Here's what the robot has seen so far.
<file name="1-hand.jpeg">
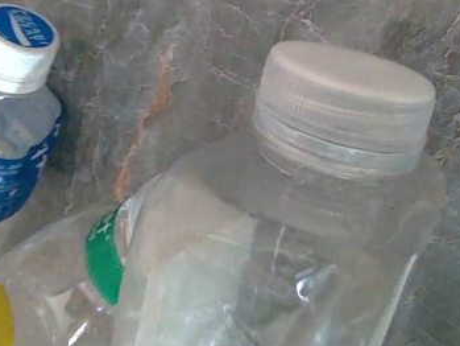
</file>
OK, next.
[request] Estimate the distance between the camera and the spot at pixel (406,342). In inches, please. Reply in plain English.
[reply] The depth is 7.1 inches.
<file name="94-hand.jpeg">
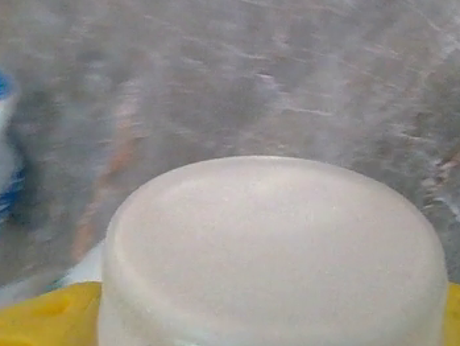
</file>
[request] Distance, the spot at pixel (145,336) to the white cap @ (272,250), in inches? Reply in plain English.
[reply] Roughly 0.8 inches in a straight line.
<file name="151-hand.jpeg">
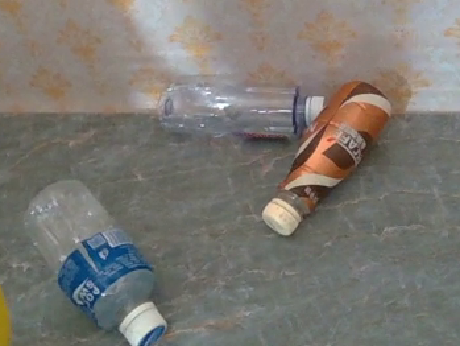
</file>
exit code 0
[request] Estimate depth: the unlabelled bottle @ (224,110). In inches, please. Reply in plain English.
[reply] Looks like 21.7 inches.
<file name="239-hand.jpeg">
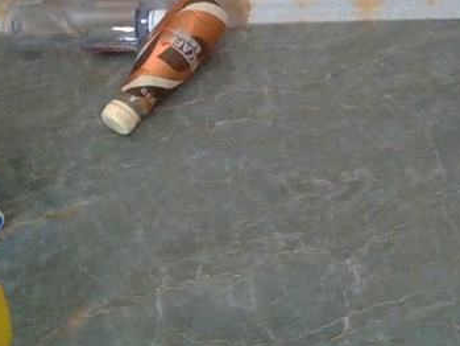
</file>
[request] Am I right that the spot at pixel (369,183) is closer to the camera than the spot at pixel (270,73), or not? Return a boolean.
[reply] true
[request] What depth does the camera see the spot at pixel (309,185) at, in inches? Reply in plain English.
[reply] Close to 17.4 inches.
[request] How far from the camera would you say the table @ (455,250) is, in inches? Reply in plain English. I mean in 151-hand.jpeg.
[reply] I'd say 16.8 inches.
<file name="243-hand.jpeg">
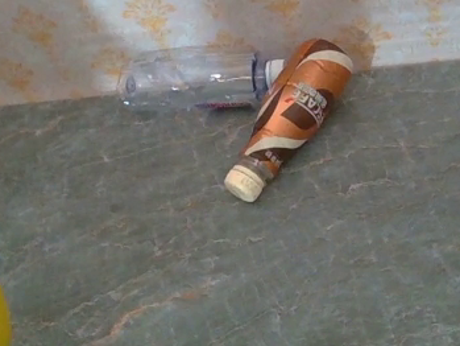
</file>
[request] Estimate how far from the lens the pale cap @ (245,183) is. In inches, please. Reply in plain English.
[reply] The camera is 17.3 inches from the pale cap @ (245,183).
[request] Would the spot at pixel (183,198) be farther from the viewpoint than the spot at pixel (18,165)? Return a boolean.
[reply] false
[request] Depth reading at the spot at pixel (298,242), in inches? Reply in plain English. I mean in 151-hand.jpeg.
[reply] It's 18.3 inches away.
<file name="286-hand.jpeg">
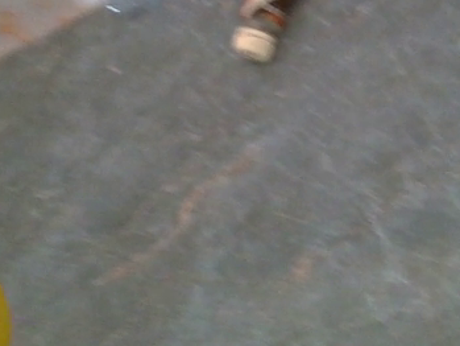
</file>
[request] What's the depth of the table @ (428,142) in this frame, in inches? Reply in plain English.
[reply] Depth: 13.5 inches.
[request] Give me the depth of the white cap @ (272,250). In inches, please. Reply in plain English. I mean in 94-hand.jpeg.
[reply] About 2.9 inches.
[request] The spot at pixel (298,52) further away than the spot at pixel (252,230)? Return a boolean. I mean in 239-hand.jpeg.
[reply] true
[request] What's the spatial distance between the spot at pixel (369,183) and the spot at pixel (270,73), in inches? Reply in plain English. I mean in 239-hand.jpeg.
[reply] It comes to 6.5 inches.
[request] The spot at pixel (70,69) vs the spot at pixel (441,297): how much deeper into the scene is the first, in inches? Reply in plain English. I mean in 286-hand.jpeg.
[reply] 10.2 inches farther.
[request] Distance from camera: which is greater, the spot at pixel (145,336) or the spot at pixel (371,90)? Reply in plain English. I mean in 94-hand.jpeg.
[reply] The spot at pixel (371,90).
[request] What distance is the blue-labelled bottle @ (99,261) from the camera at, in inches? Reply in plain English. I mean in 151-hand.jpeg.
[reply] Approximately 16.6 inches.
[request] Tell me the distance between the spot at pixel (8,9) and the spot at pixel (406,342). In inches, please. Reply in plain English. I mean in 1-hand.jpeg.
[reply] I get 7.5 inches.
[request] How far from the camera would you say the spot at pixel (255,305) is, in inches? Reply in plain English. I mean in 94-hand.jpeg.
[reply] Depth: 2.5 inches.
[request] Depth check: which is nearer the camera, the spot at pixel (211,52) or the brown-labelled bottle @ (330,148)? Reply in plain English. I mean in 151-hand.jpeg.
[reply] The brown-labelled bottle @ (330,148) is closest.
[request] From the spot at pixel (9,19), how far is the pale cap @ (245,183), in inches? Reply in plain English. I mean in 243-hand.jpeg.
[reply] They're about 13.6 inches apart.
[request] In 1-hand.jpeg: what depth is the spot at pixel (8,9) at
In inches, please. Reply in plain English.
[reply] Maybe 7.8 inches.
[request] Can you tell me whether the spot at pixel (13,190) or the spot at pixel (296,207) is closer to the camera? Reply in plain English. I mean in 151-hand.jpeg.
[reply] Pretty sure it's the spot at pixel (296,207).
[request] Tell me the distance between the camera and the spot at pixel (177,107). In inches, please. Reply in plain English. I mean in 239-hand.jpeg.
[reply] Roughly 20.3 inches from the viewpoint.
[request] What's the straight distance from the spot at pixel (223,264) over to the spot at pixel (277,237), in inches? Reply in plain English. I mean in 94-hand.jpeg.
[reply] I'd say 0.4 inches.
